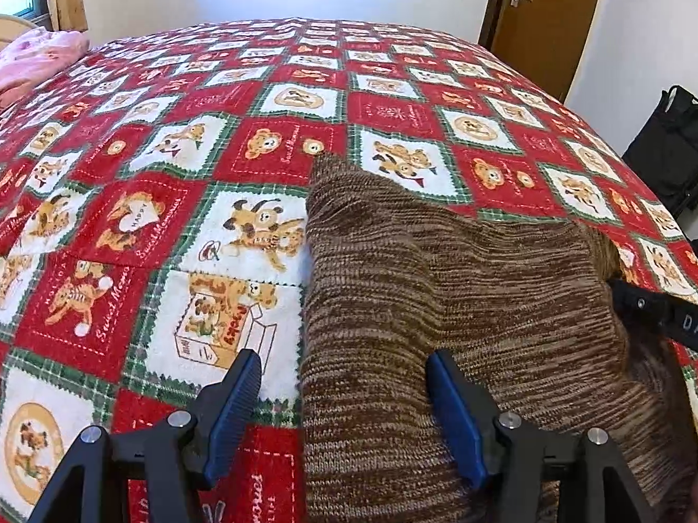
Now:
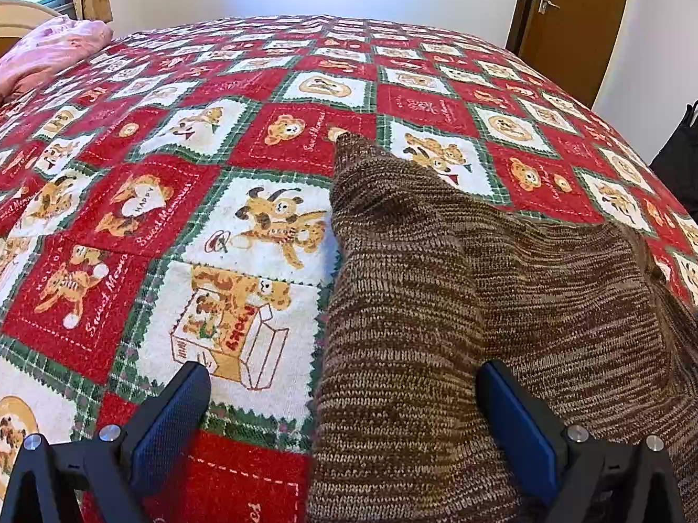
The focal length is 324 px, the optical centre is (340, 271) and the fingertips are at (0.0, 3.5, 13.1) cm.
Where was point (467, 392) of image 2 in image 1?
[420, 369]
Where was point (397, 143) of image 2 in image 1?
[367, 151]
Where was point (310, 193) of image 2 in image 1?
[289, 202]
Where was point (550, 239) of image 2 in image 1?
[510, 237]
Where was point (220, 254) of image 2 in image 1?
[213, 262]
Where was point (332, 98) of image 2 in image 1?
[306, 109]
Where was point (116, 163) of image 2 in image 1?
[108, 181]
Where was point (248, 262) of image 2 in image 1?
[238, 268]
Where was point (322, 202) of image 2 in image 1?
[299, 211]
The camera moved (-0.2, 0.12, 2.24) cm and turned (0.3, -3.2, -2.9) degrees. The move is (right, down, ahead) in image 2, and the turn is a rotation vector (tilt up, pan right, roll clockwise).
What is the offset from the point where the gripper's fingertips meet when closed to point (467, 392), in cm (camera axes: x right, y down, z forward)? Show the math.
In image 1: (420, 369)
Lens distortion: too large to triangulate
Estimated depth ≈ 9.2 cm
Right of the camera ≈ 4.0 cm
Down from the camera ≈ 3.9 cm
From the fingertips = (right, down, depth) - fingertips = (4.0, 3.9, 9.2) - (0.0, 3.5, 13.1) = (4.0, 0.4, -3.9) cm
If I closed now, would that point be between the fingertips? maybe
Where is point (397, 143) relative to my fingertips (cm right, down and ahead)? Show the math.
In image 1: (367, 151)
Lens distortion: too large to triangulate
Estimated depth ≈ 22.6 cm
Right of the camera ≈ 4.3 cm
Down from the camera ≈ -9.6 cm
From the fingertips = (right, down, depth) - fingertips = (4.3, -9.6, 22.6) - (0.0, 3.5, 13.1) = (4.3, -13.1, 9.5) cm
If I closed now, would that point be between the fingertips? no
